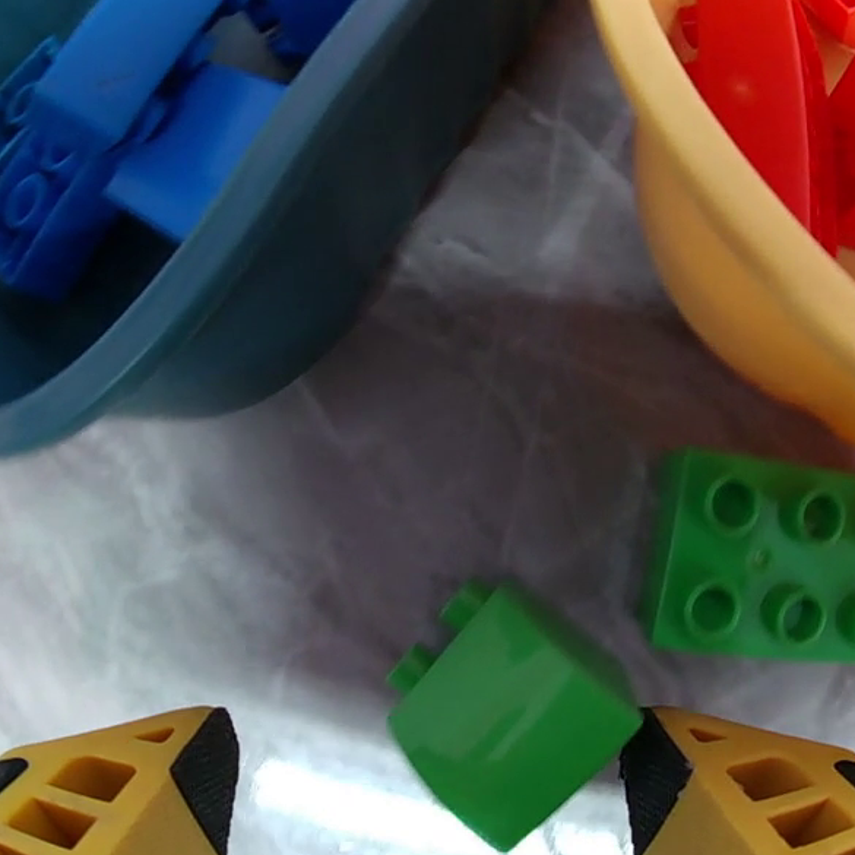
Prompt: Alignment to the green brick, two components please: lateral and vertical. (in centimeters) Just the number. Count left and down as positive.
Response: (-1.0, -1.1)

